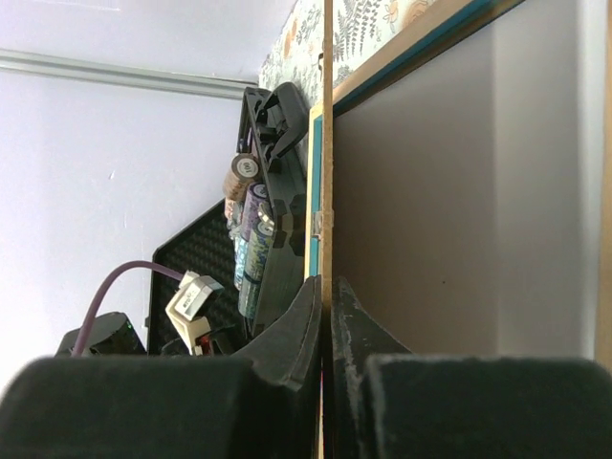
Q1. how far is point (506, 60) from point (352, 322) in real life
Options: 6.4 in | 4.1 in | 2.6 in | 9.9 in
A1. 6.4 in

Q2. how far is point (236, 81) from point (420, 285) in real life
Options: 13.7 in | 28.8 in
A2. 28.8 in

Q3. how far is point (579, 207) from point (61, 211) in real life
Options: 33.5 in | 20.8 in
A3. 33.5 in

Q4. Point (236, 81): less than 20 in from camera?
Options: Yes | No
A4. No

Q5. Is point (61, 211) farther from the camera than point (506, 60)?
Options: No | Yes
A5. Yes

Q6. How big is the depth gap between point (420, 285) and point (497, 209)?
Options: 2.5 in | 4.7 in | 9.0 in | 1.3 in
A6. 2.5 in

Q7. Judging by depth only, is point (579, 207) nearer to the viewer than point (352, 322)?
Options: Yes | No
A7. No

